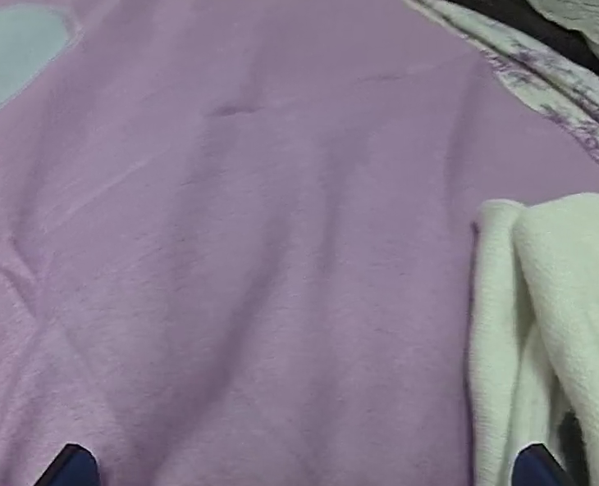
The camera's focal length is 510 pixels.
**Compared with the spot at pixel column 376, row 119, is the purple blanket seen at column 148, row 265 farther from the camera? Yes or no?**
no

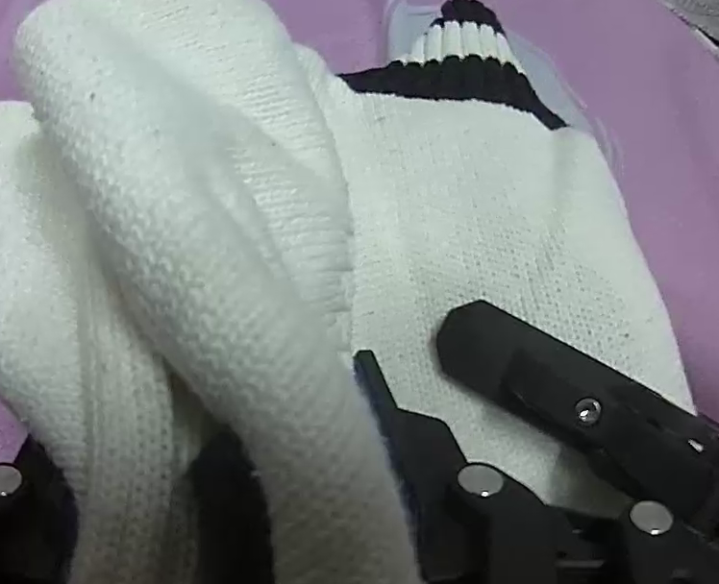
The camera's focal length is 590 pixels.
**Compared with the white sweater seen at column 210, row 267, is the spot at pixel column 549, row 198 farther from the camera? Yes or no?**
yes

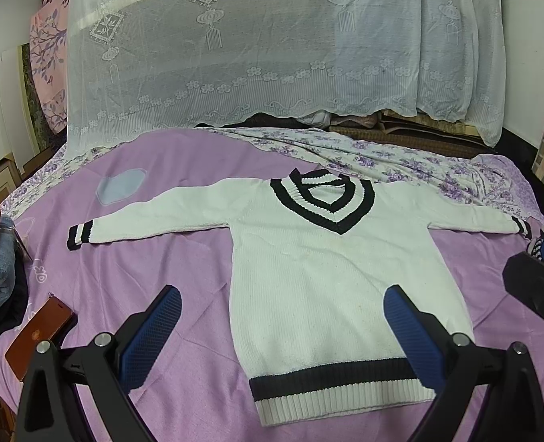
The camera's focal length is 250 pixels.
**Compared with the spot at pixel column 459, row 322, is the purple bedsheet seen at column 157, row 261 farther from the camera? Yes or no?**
yes

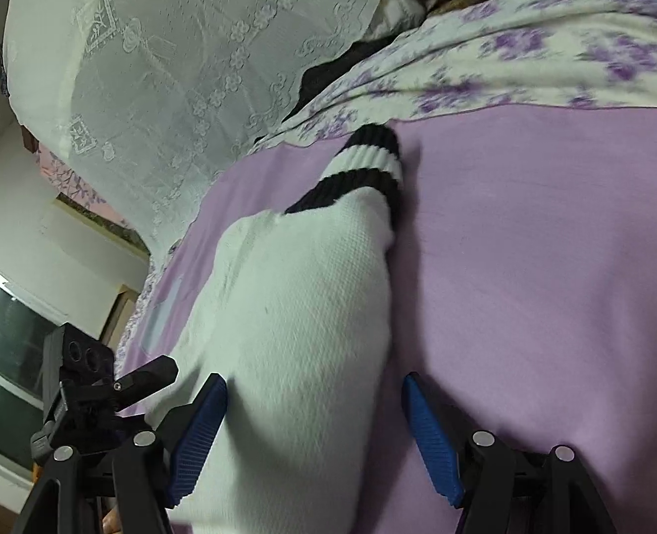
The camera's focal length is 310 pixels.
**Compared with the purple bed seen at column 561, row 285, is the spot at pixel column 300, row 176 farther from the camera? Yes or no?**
yes

